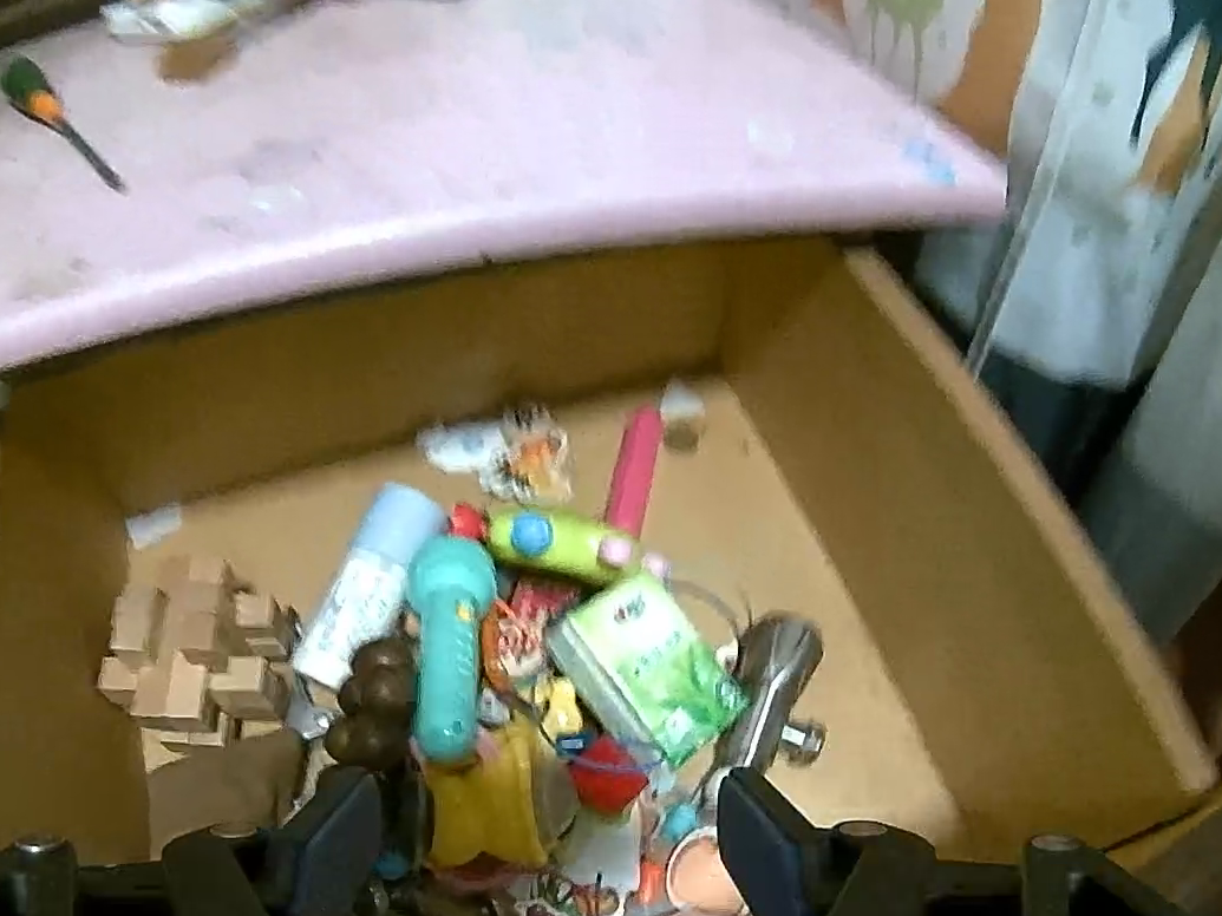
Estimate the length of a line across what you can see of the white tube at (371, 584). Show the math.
Real span ~ 9.2 cm
Opposite edges: (319, 685), (420, 491)
Span in pixels = sqrt((420 - 319)**2 + (685 - 491)**2) = 219 px
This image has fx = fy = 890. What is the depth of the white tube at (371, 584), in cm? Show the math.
Distance from the camera = focal length * real span / span in pixels = 890 * 9.2 / 219 = 37.4 cm
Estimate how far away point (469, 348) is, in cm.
41.8
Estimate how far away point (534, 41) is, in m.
0.365
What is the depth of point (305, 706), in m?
0.364
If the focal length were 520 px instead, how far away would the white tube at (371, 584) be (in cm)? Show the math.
Distance from the camera = focal length * real span / span in pixels = 520 * 9.2 / 219 = 21.8 cm
